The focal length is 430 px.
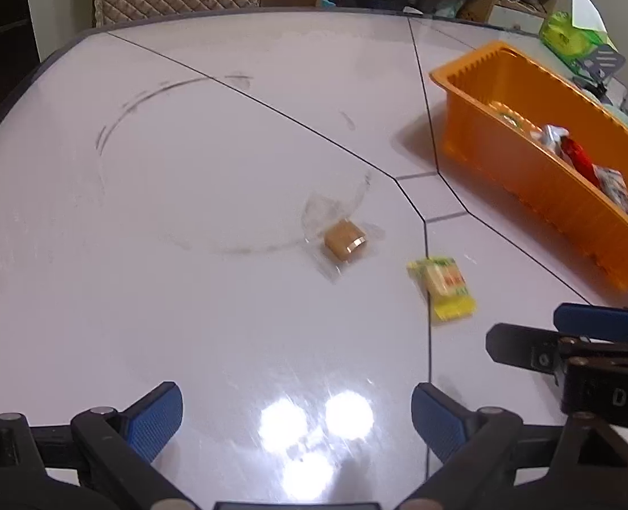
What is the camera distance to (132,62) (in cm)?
38.1

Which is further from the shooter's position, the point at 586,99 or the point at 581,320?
the point at 586,99

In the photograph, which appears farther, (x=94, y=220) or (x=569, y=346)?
(x=94, y=220)

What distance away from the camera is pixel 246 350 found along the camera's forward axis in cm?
22.1

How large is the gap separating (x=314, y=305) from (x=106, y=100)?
26.9cm

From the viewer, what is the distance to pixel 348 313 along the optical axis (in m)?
0.246

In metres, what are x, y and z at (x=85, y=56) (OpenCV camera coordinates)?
(-0.249, -0.227, 0.386)

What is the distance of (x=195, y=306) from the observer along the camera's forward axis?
0.761ft

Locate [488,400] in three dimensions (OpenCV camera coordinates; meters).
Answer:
(0.104, 0.084, 0.226)

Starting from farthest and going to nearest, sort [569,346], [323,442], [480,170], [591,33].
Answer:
[591,33] > [480,170] > [323,442] > [569,346]

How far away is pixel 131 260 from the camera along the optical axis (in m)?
0.242

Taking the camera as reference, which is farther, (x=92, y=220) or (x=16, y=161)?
(x=16, y=161)

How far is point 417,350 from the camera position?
0.782ft

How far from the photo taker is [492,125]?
30.1cm

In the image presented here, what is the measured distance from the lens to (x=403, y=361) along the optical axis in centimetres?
23.3

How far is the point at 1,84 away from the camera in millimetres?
1522

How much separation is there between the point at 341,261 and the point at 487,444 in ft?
0.634

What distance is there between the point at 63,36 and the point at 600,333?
1467 millimetres

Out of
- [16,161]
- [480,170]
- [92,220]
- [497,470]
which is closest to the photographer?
[497,470]

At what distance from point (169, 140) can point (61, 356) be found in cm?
18.6

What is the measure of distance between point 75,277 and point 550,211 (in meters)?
0.357

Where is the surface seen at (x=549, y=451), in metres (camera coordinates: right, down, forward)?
(0.052, 0.041, 0.075)

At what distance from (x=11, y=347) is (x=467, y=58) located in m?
0.423
